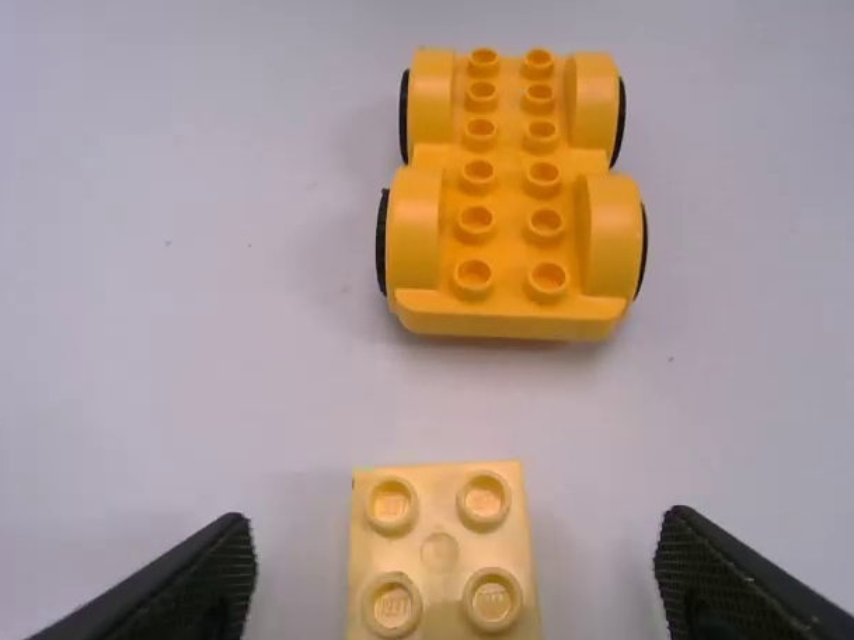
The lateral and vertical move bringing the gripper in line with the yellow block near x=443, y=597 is 2 millimetres left and 5 millimetres down.
